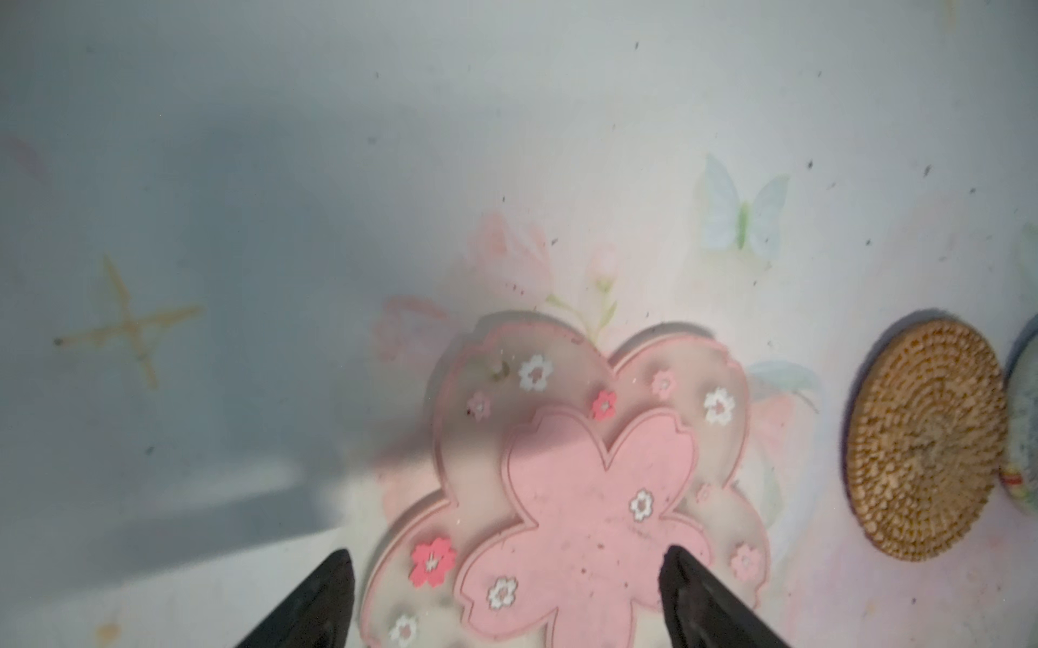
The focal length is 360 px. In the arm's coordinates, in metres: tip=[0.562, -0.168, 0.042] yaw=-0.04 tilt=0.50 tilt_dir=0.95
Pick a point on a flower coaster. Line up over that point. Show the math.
Flower coaster: pixel (589, 453)
Spot straight below the gripper: (487, 504)
Error right in the picture ≈ 0.037 m
Error up in the picture ≈ 0.012 m
Picture right, in the arm's axes = (cos(yaw), sin(yaw)) = (cos(-0.04), sin(-0.04)) = (0.999, -0.040)
Picture up, in the arm's axes = (-sin(yaw), cos(yaw)) = (0.040, 0.999)
Move = error right · picture right + error up · picture up = 0.037 · (0.999, -0.040) + 0.012 · (0.040, 0.999) = (0.037, 0.011) m
Target = tip + move = (0.562, -0.168) + (0.037, 0.011) = (0.599, -0.157) m
Length of the move = √(0.037² + 0.011²) = 0.039 m
Lined up already (within 0.02 m)? 0.039 ≥ 0.02, so no
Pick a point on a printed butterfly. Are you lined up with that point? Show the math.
Printed butterfly: pixel (740, 223)
Spot straight below the gripper: (487, 504)
Error right in the picture ≈ 0.099 m
Error up in the picture ≈ 0.089 m
Picture right, in the arm's axes = (cos(yaw), sin(yaw)) = (cos(-0.04), sin(-0.04)) = (0.999, -0.040)
Picture up, in the arm's axes = (-sin(yaw), cos(yaw)) = (0.040, 0.999)
Move = error right · picture right + error up · picture up = 0.099 · (0.999, -0.040) + 0.089 · (0.040, 0.999) = (0.102, 0.085) m
Target = tip + move = (0.562, -0.168) + (0.102, 0.085) = (0.664, -0.083) m
Length of the move = √(0.102² + 0.085²) = 0.133 m
Lined up (within 0.02 m)? 0.133 ≥ 0.02, so no
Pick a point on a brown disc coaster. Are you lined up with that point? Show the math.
Brown disc coaster: pixel (927, 426)
Spot straight below the gripper: (487, 504)
Error right in the picture ≈ 0.215 m
Error up in the picture ≈ 0.009 m
Picture right, in the arm's axes = (cos(yaw), sin(yaw)) = (cos(-0.04), sin(-0.04)) = (0.999, -0.040)
Picture up, in the arm's axes = (-sin(yaw), cos(yaw)) = (0.040, 0.999)
Move = error right · picture right + error up · picture up = 0.215 · (0.999, -0.040) + 0.009 · (0.040, 0.999) = (0.215, 0.000) m
Target = tip + move = (0.562, -0.168) + (0.215, 0.000) = (0.777, -0.168) m
Length of the move = √(0.215² + 0.000²) = 0.215 m
Lined up (within 0.02 m)? 0.215 ≥ 0.02, so no
